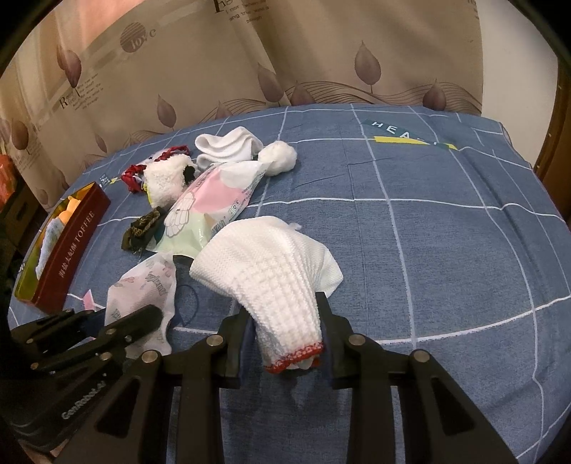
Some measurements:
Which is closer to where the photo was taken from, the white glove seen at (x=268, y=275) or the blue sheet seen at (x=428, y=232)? The white glove
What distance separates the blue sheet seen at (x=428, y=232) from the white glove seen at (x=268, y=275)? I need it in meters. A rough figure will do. 0.15 m
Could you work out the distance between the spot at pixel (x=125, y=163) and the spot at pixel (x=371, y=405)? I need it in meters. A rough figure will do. 0.56 m
